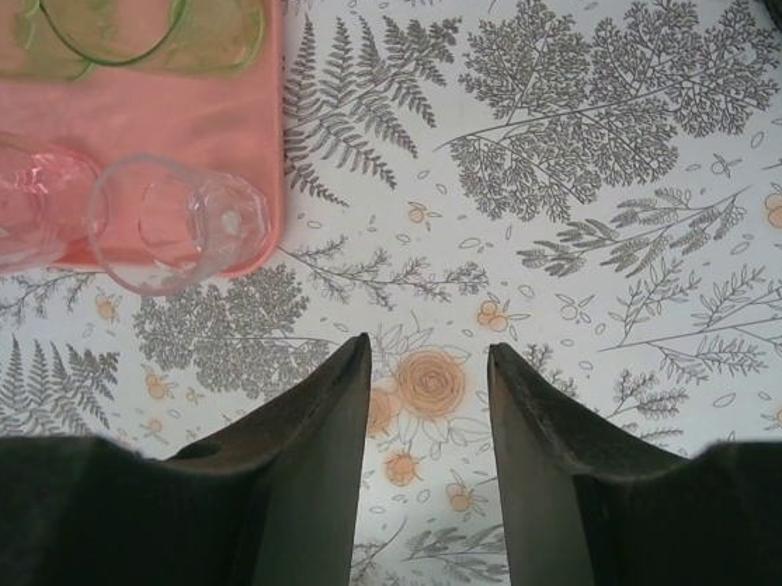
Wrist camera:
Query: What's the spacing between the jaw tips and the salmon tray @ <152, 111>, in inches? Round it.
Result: About 10 in from the salmon tray @ <152, 111>.
